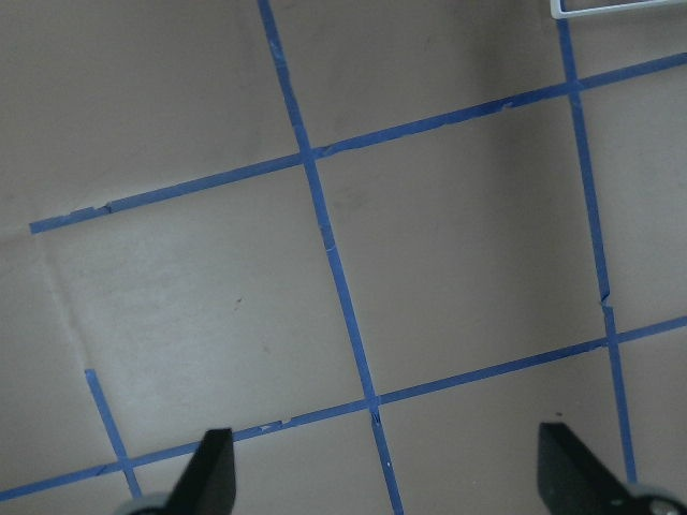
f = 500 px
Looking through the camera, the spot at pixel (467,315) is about 468mm away.
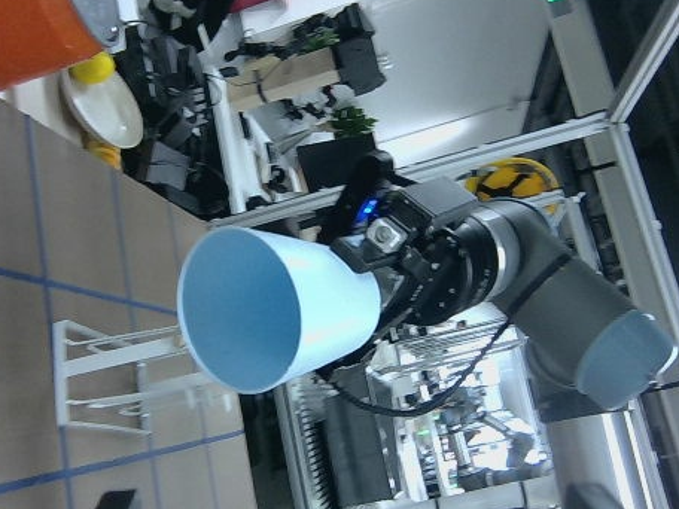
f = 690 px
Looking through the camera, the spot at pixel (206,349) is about 319mm away.
